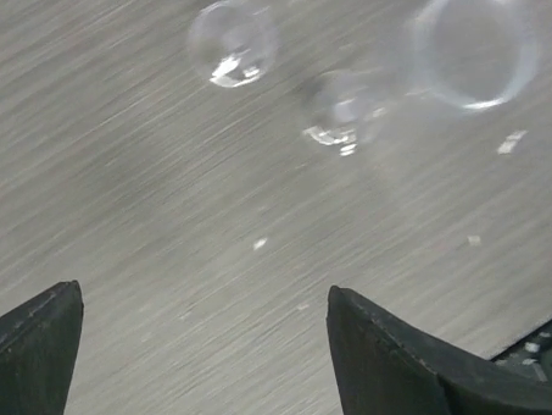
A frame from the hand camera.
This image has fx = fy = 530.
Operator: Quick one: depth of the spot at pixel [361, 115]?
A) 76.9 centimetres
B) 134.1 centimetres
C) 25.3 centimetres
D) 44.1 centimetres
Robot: D
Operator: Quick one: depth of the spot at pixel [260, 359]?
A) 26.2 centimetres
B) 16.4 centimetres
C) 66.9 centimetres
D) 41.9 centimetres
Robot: D
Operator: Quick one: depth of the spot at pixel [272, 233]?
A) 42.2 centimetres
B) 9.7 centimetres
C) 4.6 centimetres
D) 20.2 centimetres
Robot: A
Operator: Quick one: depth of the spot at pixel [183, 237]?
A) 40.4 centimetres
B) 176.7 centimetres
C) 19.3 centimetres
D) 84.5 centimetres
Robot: A
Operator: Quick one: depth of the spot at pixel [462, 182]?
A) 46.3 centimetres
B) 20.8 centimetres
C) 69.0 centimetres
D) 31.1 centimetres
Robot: A
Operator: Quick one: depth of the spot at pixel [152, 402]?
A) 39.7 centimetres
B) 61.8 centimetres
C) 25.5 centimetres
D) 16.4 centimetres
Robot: A
